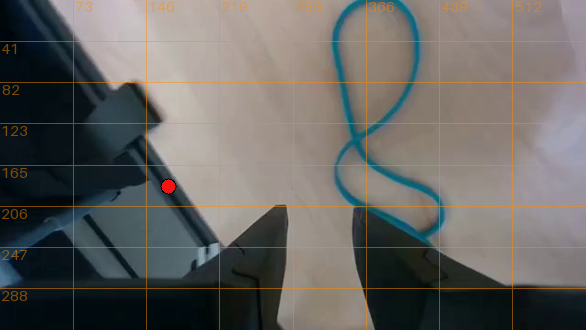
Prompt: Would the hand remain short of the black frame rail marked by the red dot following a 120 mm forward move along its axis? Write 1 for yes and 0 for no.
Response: 0

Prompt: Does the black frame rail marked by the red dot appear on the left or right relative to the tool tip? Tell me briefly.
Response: Left, that's it.

